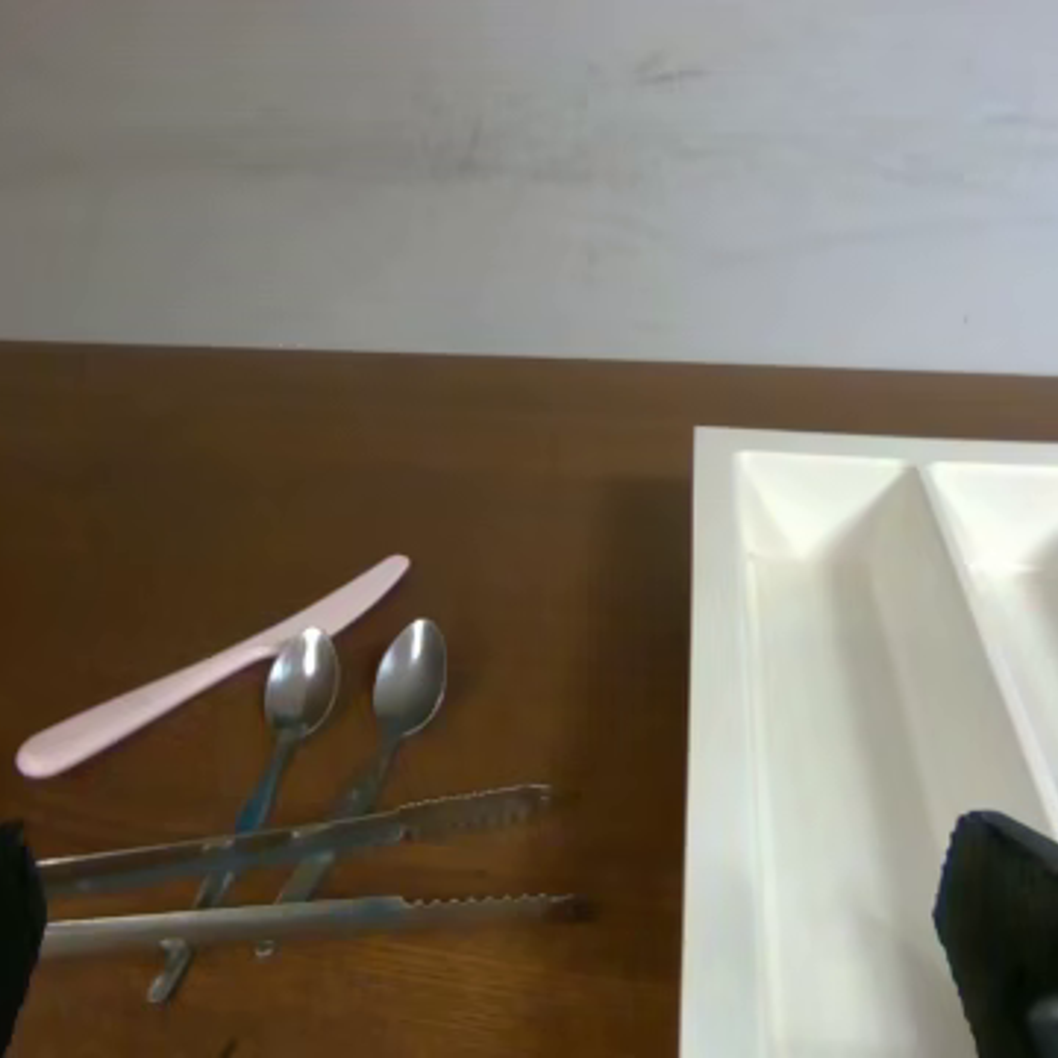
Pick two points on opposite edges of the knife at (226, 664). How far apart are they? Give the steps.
Physical span ≈ 16.4 cm
Edges: (19, 768), (397, 579)
Apparent span = sqrt((397 - 19)^2 + (768 - 579)^2) = 423 px
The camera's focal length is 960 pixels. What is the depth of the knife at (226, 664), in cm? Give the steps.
Depth = focal length * physical span / apparent span = 960 * 16.4 / 423 = 37.2 cm
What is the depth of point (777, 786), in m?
0.324
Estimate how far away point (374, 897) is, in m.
0.287
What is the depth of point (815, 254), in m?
0.556
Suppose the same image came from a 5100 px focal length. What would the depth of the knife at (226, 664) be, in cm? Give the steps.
Depth = focal length * physical span / apparent span = 5100 * 16.4 / 423 = 197.7 cm
